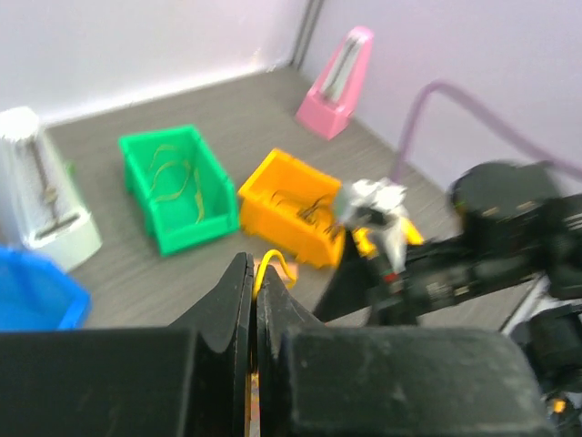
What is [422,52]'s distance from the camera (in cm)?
79.7

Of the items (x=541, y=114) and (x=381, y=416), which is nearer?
(x=381, y=416)

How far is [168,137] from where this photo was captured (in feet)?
1.941

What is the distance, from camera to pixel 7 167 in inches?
14.49

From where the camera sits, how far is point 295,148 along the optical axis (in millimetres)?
773

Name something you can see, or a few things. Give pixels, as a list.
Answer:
- yellow cable (260, 274)

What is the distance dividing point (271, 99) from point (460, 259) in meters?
0.628

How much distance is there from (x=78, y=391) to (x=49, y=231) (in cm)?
49.2

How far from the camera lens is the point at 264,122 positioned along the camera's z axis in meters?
0.798

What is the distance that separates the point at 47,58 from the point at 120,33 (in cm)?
12.5

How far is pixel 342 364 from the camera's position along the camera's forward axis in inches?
1.30

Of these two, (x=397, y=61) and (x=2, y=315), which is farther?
(x=397, y=61)

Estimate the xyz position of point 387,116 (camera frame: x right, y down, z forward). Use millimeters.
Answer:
(218, -230, 908)

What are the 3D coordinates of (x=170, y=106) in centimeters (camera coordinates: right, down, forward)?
(-23.5, -21.7, 75.0)

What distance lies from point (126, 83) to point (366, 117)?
21.19 inches

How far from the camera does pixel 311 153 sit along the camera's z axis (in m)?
0.778

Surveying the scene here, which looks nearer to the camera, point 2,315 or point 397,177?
point 2,315

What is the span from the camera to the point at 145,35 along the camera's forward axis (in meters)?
0.677
